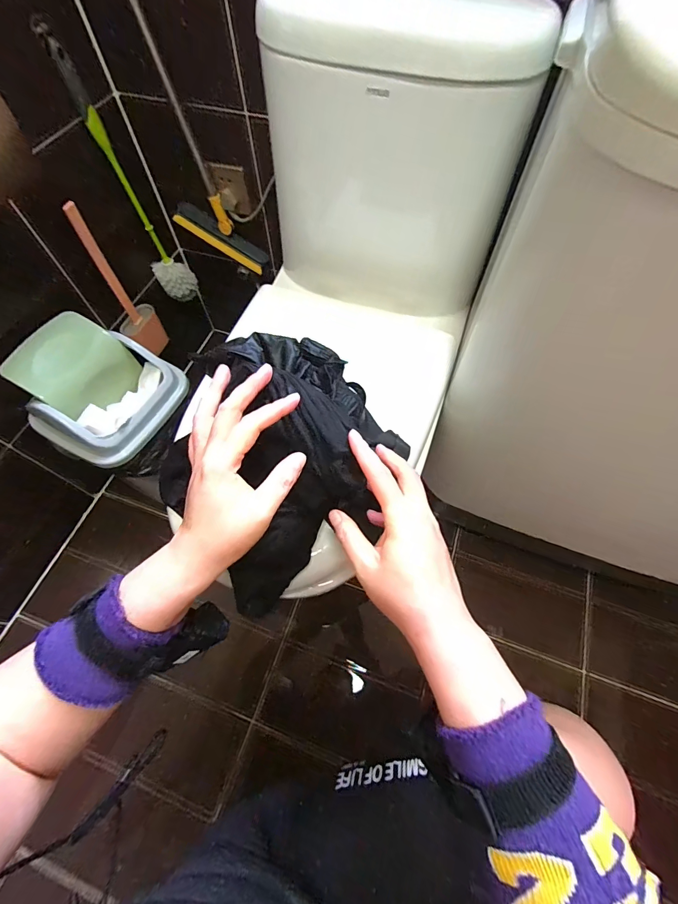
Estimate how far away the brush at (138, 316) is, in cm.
73.2
